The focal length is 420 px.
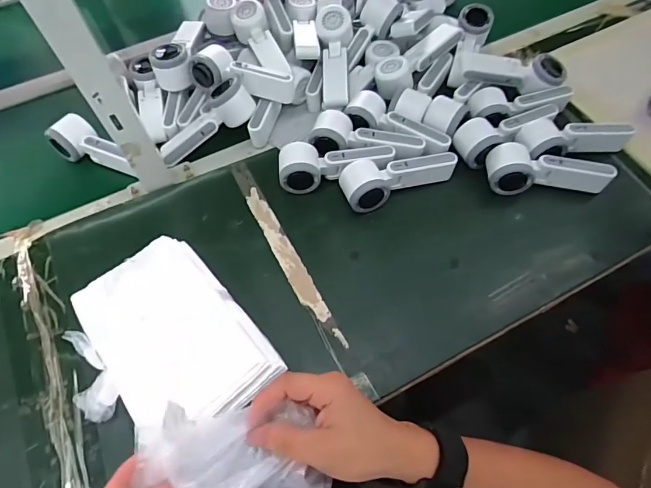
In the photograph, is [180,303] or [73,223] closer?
[180,303]

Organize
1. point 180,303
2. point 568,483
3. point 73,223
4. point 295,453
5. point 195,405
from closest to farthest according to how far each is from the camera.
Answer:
point 295,453 < point 568,483 < point 195,405 < point 180,303 < point 73,223

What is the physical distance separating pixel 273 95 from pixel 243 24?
0.144 metres

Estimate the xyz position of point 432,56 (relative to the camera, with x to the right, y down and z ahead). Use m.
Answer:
(0.174, -0.302, 0.685)

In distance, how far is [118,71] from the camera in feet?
2.355

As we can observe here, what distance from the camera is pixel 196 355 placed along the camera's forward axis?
1.528 feet

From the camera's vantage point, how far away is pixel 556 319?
1259 mm

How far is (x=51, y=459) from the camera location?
459mm

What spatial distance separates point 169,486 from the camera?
12.14 inches

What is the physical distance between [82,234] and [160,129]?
214mm

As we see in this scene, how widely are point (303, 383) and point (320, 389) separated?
0.014 m

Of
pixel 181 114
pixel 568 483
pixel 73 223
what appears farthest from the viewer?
pixel 181 114

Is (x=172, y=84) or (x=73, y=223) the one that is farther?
(x=172, y=84)

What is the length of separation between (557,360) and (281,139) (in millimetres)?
976

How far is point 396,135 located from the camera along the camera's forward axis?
0.628m

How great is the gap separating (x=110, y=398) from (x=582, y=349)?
3.877ft

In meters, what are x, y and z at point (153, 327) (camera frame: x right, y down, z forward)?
(-0.193, 0.094, 0.475)

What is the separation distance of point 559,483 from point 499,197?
0.374m

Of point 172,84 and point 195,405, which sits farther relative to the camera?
point 172,84

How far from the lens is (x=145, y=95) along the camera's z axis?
2.315 feet

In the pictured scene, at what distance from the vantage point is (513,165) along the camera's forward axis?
0.573m

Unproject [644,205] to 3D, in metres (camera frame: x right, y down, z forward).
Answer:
(0.454, -0.054, 0.604)

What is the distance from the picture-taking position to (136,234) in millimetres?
577
